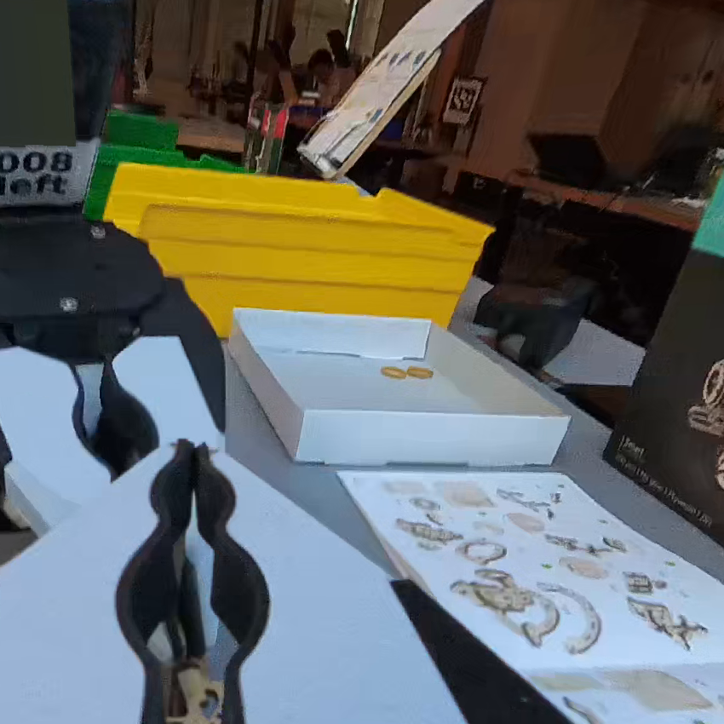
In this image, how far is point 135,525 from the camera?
0.323 feet

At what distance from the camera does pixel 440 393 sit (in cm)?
54.2

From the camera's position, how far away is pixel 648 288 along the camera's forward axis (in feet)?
8.106

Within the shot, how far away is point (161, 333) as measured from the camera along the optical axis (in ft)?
0.704

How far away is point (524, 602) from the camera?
0.959ft

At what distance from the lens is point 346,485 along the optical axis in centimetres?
37.3

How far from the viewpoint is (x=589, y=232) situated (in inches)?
102.97

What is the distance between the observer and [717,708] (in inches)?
10.17
